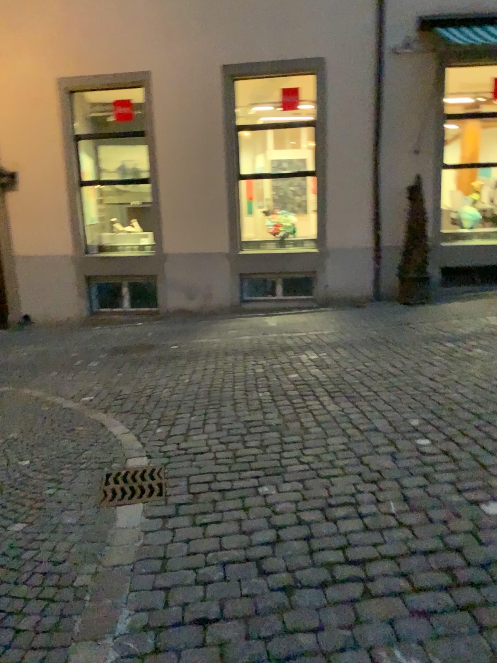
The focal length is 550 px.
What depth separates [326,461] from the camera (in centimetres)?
350

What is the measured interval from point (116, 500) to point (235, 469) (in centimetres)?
77

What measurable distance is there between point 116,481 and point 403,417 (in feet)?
7.14

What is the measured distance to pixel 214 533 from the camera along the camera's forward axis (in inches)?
107

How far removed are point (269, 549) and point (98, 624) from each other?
806 mm

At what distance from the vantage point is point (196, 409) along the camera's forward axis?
15.8 ft

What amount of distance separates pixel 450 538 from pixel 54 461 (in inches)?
101

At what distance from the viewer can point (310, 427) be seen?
164 inches

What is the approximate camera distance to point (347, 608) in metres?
2.09

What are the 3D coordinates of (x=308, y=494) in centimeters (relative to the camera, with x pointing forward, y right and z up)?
(305, 34, -95)

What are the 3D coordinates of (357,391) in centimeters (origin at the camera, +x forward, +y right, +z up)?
(492, 99, -60)

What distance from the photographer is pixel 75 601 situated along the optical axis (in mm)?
2242

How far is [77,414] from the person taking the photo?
4773 millimetres

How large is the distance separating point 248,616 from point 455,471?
5.35 ft

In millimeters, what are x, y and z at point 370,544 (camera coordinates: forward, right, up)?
(2500, 560, -1002)

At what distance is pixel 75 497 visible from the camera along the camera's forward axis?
3.18 meters

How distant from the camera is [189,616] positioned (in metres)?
2.12
